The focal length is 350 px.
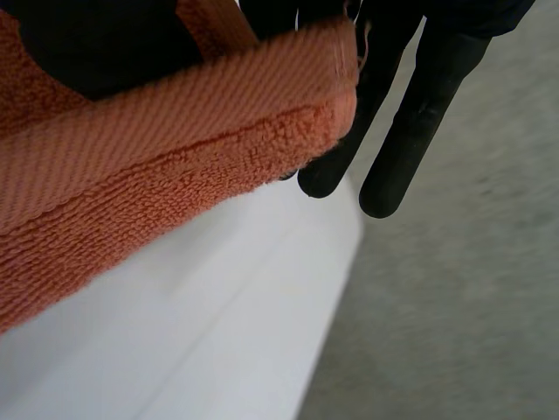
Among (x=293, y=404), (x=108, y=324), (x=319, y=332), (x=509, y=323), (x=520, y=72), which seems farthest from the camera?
(x=509, y=323)

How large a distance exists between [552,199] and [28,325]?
0.650 meters

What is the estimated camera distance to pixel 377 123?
22.62 inches

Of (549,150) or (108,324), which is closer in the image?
(108,324)

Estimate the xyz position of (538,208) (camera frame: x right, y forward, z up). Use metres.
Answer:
(0.409, 0.531, -0.002)

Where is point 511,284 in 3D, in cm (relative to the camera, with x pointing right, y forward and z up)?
(40.7, 59.0, -13.4)

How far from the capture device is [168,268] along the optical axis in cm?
21.9

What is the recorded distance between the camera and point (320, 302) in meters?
0.395

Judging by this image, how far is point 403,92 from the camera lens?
54.2 centimetres

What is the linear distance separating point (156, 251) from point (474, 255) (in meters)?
0.570

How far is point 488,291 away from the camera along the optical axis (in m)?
0.610

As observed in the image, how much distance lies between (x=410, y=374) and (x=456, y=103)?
1.864ft

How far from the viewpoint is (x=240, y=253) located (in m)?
0.287

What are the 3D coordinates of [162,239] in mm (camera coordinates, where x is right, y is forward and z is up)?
(-73, 221, -21)

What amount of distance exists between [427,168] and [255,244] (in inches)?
15.32

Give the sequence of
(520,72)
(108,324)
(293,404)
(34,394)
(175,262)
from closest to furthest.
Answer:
(34,394) → (108,324) → (175,262) → (293,404) → (520,72)

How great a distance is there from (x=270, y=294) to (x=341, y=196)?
30.4 centimetres

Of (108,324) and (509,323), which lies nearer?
(108,324)

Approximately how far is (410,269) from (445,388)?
11.49 inches

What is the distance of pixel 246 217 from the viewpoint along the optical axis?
30.8 cm

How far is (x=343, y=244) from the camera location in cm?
51.8

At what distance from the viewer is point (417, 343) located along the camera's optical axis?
70.7 centimetres

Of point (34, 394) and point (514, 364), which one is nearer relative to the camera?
point (34, 394)
